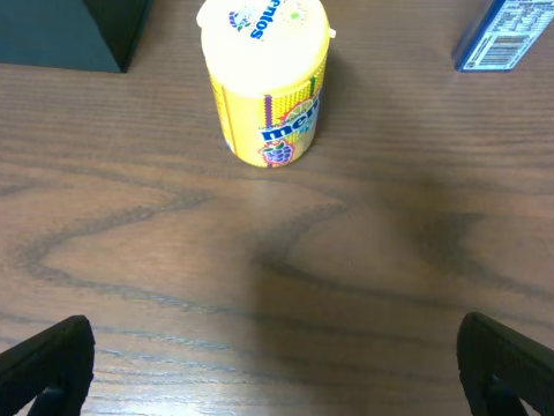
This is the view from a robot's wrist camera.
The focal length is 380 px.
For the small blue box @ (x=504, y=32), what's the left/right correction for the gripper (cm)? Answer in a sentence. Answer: Lining my fingers up with the small blue box takes a sideways move of 13.9 cm to the right.
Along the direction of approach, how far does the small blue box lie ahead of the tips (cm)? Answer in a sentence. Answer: The small blue box lies ahead of the gripper tips, along the gripper axis, by 17.3 cm.
